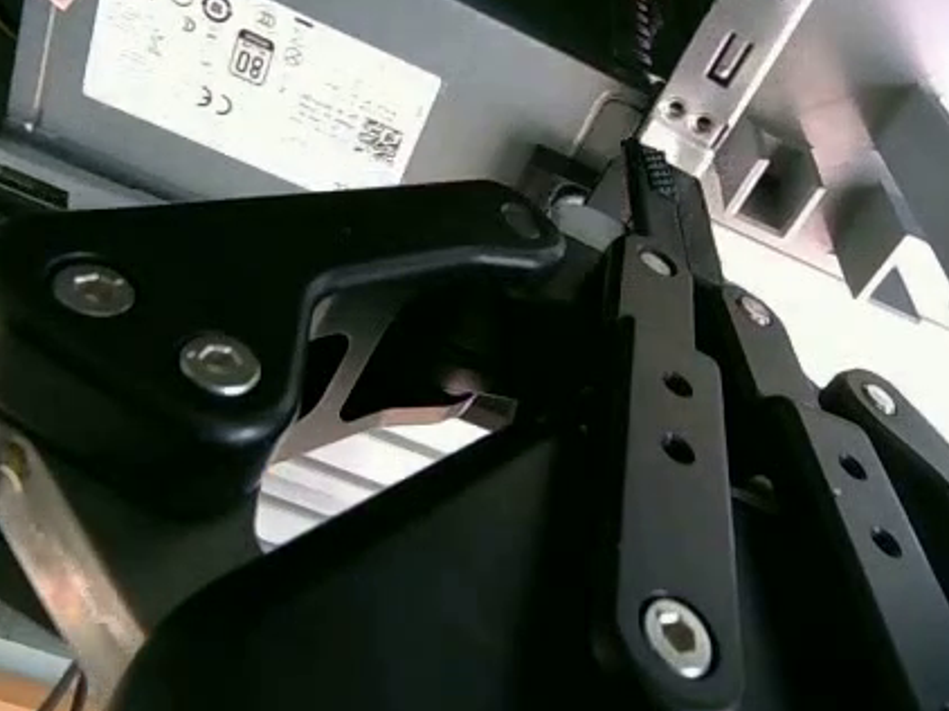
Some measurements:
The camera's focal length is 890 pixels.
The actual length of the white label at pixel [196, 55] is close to 8 cm.
